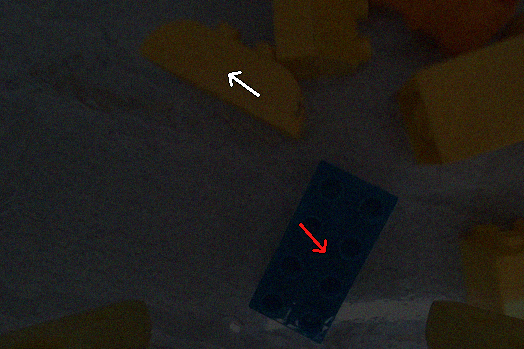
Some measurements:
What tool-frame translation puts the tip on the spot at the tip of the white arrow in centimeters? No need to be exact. 2 cm left, then 6 cm up, then 5 cm forward
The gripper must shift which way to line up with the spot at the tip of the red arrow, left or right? right
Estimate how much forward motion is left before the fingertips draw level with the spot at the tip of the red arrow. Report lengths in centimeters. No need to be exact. 4 cm
